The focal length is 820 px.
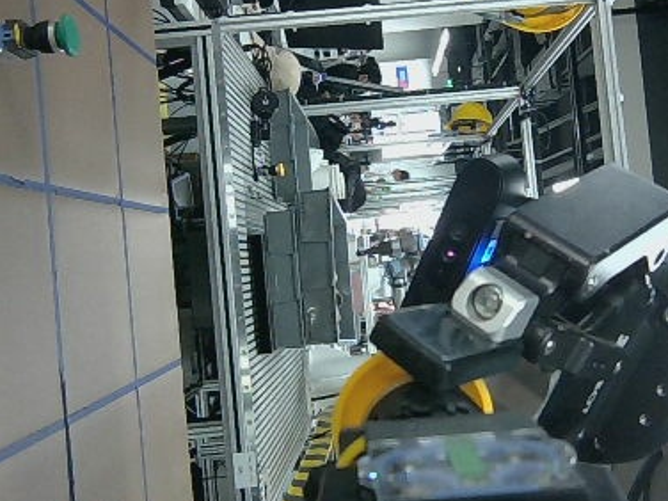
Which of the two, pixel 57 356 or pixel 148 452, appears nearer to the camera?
pixel 57 356

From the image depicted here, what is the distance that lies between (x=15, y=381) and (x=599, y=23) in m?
1.744

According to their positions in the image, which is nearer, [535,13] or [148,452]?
[148,452]

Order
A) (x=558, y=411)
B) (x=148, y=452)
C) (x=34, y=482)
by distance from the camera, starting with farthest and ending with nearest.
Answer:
(x=148, y=452)
(x=34, y=482)
(x=558, y=411)

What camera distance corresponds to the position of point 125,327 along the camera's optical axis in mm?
1085

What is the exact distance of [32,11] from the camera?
0.868 m

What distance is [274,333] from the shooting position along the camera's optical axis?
2.219 metres

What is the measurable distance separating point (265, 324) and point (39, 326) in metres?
1.379

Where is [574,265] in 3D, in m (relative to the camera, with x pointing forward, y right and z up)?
(0.201, 0.060, -0.004)

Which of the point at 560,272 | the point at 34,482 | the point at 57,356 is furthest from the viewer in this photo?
the point at 57,356

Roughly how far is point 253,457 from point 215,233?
0.523 metres

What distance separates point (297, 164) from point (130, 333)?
149.1 cm

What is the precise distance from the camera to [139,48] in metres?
1.252

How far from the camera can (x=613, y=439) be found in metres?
0.276

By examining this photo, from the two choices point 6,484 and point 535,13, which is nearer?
point 6,484

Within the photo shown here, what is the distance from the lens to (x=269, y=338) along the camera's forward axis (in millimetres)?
2215

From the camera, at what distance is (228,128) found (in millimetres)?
1998

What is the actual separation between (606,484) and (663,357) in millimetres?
143

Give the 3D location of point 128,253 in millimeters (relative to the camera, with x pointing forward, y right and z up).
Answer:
(1127, -272, -3)

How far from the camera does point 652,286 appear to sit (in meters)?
0.255

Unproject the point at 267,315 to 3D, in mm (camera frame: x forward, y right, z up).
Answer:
(2222, -175, -172)

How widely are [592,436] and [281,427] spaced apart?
211.4 cm

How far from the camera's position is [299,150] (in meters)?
2.593
